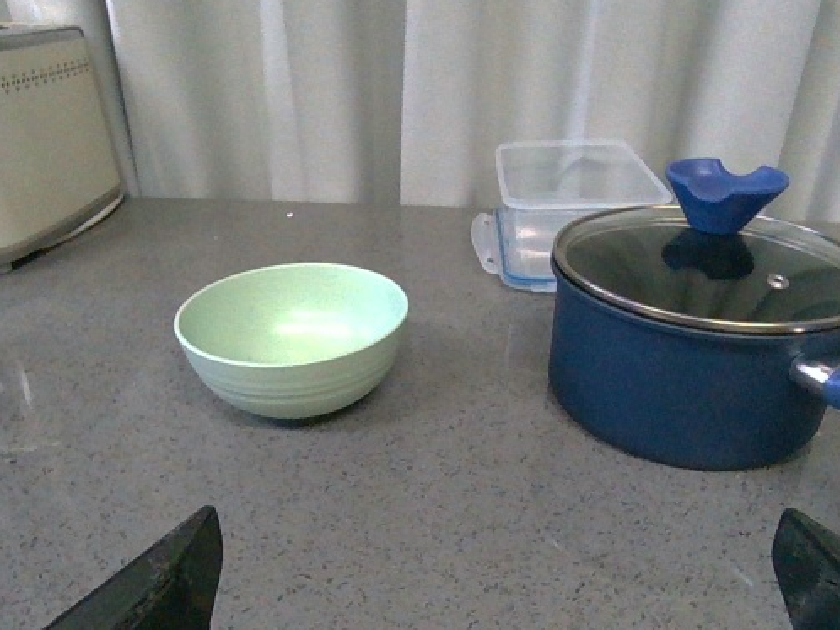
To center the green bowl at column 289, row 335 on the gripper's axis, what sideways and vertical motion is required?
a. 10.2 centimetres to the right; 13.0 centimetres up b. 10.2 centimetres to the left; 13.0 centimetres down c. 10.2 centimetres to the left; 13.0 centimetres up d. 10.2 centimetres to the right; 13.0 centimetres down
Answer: b
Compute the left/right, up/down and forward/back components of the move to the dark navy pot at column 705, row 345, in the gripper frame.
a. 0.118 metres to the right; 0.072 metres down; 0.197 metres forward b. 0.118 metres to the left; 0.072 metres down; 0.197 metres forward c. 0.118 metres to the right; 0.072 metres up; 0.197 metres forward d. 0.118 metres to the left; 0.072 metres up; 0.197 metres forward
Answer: a
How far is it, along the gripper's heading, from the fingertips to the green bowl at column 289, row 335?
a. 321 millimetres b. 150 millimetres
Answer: a
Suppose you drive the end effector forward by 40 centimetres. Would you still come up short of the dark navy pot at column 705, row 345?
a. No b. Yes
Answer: a
